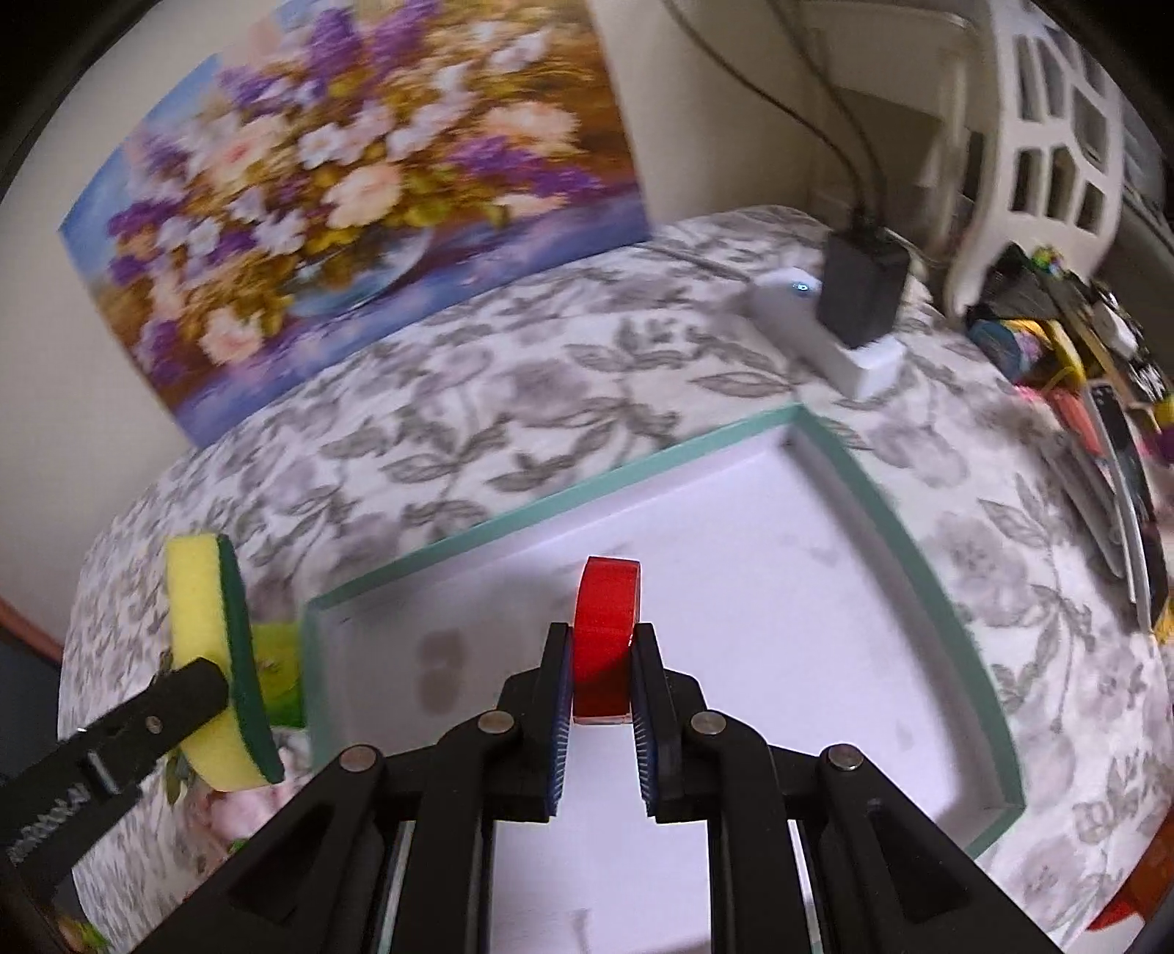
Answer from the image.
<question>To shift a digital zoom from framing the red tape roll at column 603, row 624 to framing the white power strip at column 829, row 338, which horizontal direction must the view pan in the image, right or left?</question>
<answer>right</answer>
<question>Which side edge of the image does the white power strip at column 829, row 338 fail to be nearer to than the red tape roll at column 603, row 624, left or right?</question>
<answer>left</answer>
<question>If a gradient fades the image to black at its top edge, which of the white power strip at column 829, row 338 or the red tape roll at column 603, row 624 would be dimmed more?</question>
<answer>the white power strip</answer>
